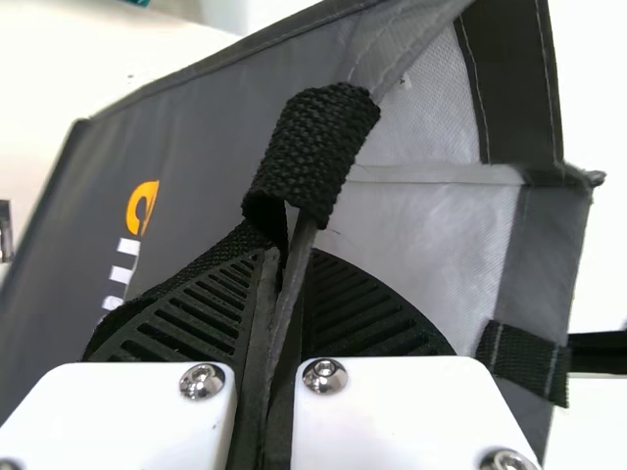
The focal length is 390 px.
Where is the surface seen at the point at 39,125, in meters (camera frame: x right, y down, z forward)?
(-0.323, -0.128, 0.448)

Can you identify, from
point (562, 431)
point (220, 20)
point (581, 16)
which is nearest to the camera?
point (562, 431)

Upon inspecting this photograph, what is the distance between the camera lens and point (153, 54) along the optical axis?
574 millimetres

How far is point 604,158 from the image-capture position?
0.442m

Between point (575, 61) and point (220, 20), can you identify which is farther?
point (220, 20)

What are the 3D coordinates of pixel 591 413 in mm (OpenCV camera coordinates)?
(250, 162, 344)

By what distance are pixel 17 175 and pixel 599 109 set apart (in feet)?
2.180

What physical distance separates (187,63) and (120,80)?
12.1cm

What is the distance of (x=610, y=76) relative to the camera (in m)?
0.433

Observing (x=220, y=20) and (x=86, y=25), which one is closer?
(x=86, y=25)

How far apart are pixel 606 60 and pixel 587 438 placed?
403 millimetres

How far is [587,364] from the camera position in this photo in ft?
1.115

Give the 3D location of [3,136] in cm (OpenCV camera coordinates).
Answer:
(-34.4, -10.8, 42.2)

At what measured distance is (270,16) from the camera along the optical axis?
0.741m

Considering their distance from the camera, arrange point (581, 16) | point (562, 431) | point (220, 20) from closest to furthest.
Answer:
point (562, 431) < point (581, 16) < point (220, 20)

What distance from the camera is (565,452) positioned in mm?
364

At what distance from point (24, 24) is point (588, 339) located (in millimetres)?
702

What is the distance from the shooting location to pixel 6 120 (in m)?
0.428

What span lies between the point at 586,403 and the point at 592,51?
1.269 ft

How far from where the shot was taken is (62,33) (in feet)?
1.618

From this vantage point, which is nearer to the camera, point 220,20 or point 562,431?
point 562,431

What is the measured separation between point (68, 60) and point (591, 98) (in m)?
0.647

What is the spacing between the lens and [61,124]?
46.3 cm
